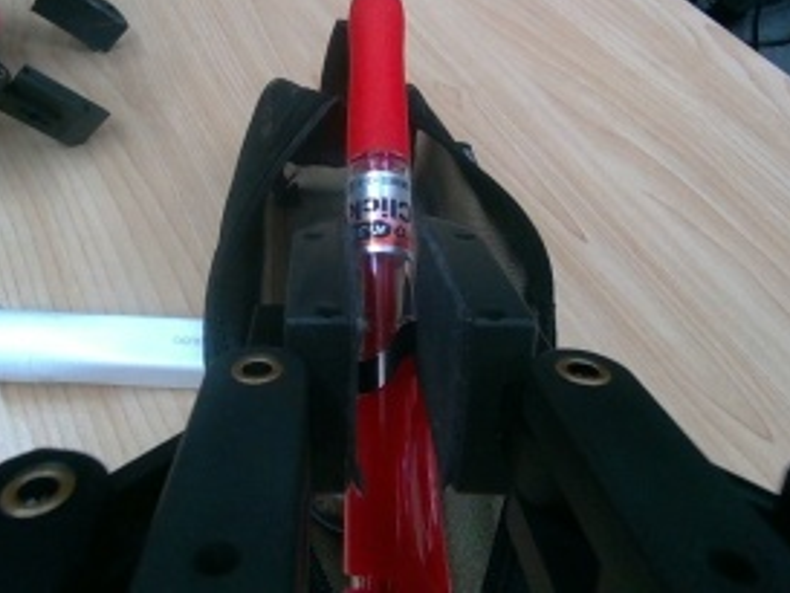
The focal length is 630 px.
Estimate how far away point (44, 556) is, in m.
0.052
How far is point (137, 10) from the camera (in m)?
0.347
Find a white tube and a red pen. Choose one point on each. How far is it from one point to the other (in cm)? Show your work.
White tube: pixel (33, 345), depth: about 20.5 cm
Red pen: pixel (395, 556), depth: about 9.2 cm
Offset in the image plane: about 10.5 cm
Depth offset = 20.5 - 9.2 = 11.3 cm
Distance = sqrt(offset in the image plane^2 + depth offset^2) = sqrt(10.5^2 + 11.3^2) = 15.4 cm
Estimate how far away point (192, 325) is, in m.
0.212
